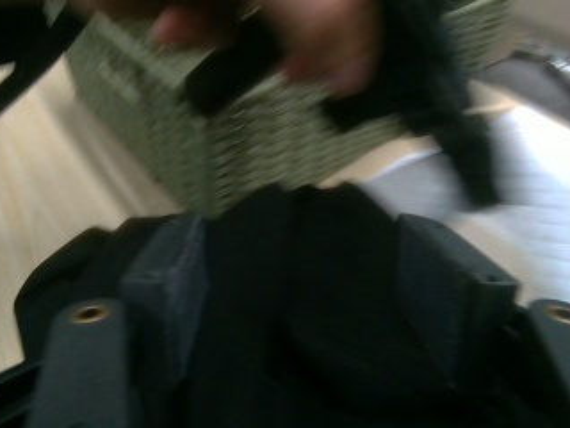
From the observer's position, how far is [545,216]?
0.362m

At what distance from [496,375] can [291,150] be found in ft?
0.802

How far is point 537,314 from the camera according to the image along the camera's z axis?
0.065 meters

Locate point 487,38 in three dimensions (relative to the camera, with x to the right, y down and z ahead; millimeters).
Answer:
(197, -172, 386)

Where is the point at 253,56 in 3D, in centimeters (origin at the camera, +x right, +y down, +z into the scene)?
(-1.4, -6.9, 16.9)

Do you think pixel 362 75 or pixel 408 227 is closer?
pixel 408 227

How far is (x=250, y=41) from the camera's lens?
6.55 inches

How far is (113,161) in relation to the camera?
14.27 inches

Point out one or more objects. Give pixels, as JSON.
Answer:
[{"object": "black garment", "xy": [307, 312]}]

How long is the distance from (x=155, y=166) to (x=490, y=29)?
340mm

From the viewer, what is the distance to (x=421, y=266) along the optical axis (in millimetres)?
91

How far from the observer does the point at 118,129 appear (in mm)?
353

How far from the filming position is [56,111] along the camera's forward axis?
407mm

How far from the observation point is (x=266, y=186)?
0.973 ft

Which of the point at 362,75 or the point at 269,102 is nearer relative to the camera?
the point at 362,75

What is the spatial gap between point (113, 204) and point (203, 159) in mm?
127

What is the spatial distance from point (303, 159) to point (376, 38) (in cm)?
17.3

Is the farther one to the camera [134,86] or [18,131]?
[18,131]
